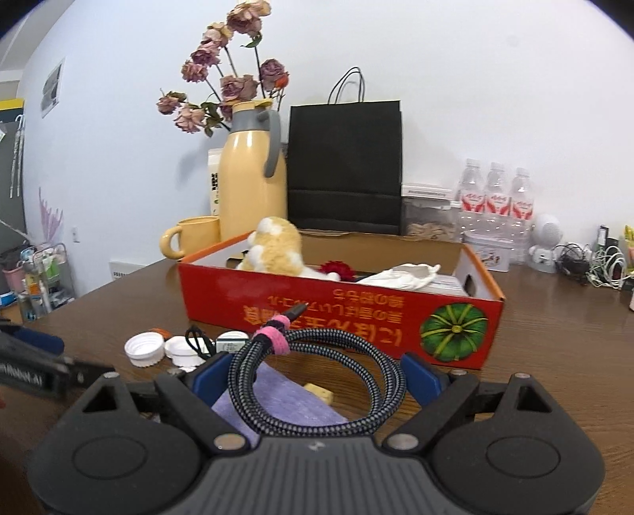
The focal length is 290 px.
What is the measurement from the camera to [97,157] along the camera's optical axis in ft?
3.204

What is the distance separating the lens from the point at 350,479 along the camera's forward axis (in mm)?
45

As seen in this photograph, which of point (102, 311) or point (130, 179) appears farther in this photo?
point (130, 179)

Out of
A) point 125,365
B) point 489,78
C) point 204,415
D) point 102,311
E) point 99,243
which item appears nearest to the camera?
point 204,415

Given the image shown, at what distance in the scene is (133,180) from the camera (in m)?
0.936

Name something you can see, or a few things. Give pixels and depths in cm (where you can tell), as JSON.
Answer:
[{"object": "purple cloth", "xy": [277, 400], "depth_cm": 18.5}, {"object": "coiled cable", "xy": [317, 380]}]

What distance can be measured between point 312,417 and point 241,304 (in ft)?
0.492

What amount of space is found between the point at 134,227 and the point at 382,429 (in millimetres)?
1195

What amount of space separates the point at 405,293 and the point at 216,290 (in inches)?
7.35

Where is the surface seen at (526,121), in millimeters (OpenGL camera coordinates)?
(500, 395, -491)

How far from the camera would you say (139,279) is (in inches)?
18.44

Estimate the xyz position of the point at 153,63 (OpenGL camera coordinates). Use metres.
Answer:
(-0.624, 0.843, -0.742)

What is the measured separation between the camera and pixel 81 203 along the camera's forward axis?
1.111 meters

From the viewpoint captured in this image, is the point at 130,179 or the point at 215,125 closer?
the point at 215,125

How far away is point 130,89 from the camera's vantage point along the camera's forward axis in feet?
2.652

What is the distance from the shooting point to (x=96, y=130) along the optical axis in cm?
93.4

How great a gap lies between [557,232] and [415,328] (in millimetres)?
555

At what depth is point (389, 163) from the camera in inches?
21.44
